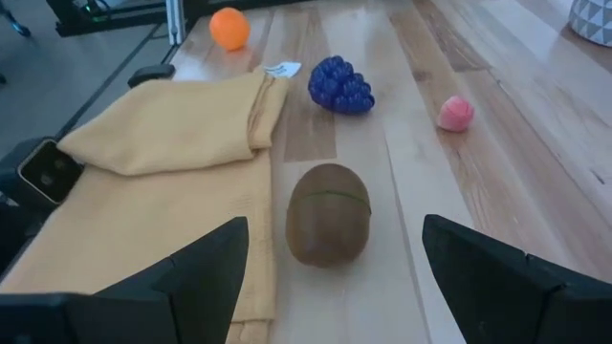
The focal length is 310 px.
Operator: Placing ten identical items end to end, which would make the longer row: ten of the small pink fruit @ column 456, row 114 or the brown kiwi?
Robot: the brown kiwi
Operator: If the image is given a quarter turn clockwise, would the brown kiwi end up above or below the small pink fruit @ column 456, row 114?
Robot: above
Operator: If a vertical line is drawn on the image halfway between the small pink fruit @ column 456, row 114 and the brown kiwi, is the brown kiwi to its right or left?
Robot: left
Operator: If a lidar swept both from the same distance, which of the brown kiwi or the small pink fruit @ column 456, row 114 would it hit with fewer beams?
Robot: the small pink fruit
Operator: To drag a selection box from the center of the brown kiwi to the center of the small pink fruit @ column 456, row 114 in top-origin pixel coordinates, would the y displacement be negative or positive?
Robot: negative
